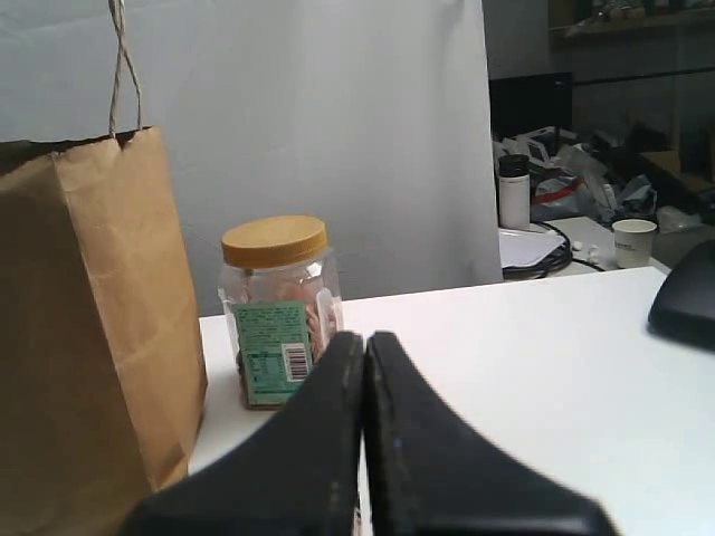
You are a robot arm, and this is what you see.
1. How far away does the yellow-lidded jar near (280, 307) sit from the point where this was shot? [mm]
About 471 millimeters.
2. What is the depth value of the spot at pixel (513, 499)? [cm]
About 5.7 centimeters.
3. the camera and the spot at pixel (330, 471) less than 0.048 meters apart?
No
